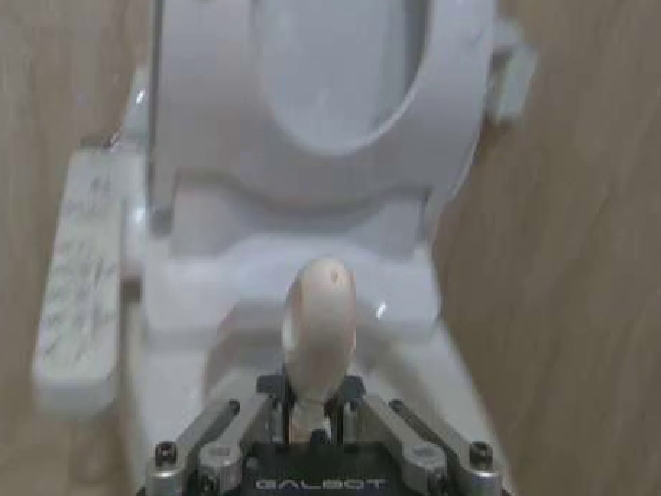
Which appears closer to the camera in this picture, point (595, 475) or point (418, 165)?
point (418, 165)

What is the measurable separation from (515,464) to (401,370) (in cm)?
42.8

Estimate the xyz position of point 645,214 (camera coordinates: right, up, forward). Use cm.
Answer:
(41.6, 3.3, 65.7)

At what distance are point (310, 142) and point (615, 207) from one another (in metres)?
0.471

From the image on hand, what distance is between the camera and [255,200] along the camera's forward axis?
1.691 ft

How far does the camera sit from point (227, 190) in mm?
496

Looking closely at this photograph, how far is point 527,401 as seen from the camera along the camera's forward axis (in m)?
0.823

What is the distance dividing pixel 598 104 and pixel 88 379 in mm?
734

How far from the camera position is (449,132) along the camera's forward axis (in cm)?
52.9

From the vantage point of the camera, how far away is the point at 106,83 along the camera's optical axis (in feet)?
2.106

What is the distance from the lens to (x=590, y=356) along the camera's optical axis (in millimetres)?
722

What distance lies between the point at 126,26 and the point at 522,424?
79.2 centimetres

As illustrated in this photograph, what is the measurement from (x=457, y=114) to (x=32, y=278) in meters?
0.628

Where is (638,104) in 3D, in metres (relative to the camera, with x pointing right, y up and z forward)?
(0.415, 0.146, 0.669)

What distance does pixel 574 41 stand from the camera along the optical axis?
2.489 ft

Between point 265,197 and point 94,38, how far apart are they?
333 millimetres

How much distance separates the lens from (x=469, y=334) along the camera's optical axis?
0.957 metres

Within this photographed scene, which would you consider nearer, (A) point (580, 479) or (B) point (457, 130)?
(B) point (457, 130)

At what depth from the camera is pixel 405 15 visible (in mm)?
552

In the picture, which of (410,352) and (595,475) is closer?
(410,352)

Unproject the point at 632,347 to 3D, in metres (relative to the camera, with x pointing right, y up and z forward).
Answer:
(0.405, -0.101, 0.668)
